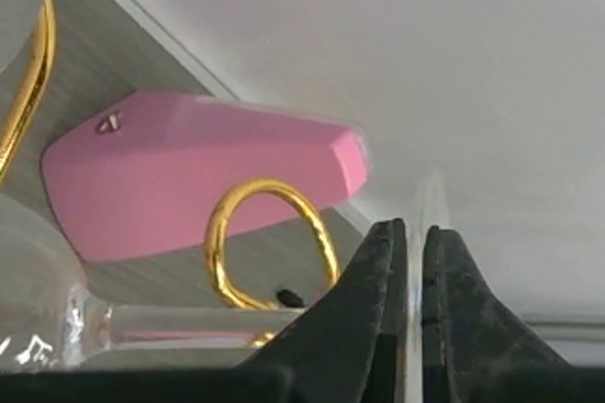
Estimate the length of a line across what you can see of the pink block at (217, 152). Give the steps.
Real size ~ 18.9 cm
Edge pixels: (51, 201), (328, 121)
Size in pixels = sqrt((328 - 51)**2 + (201 - 121)**2) = 288 px
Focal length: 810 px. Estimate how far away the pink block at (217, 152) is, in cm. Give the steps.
Depth = focal length * real size / size in pixels = 810 * 18.9 / 288 = 53.2 cm
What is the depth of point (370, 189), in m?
0.835
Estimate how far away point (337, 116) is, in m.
0.720
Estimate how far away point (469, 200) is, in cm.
82.3
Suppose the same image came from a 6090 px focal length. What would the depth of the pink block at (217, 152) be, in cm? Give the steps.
Depth = focal length * real size / size in pixels = 6090 * 18.9 / 288 = 399.7 cm
